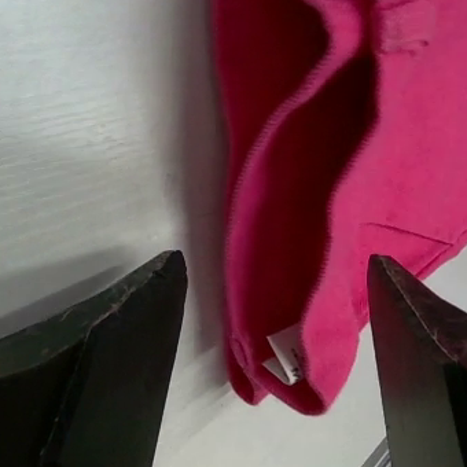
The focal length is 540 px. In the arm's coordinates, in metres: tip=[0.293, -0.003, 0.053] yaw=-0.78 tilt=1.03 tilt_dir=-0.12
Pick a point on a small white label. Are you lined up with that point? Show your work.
Small white label: at (283, 366)
Where the gripper would land if lowered vertically: (218, 247)
Error right in the picture ≈ 0.014 m
Error up in the picture ≈ -0.044 m
Picture right, in the arm's axes = (cos(yaw), sin(yaw)) = (cos(-0.78), sin(-0.78)) = (0.711, -0.703)
Picture up, in the arm's axes = (-sin(yaw), cos(yaw)) = (0.703, 0.711)
Move = error right × picture right + error up × picture up = 0.014 × (0.711, -0.703) + (-0.044) × (0.703, 0.711) = (-0.021, -0.041) m
Goal = tip + move = (0.293, -0.003) + (-0.021, -0.041) = (0.272, -0.044) m
Distance to move = √((-0.021)² + (-0.041)²) = 0.046 m
Lined up (within 0.02 m)? 0.046 ≥ 0.02, so no
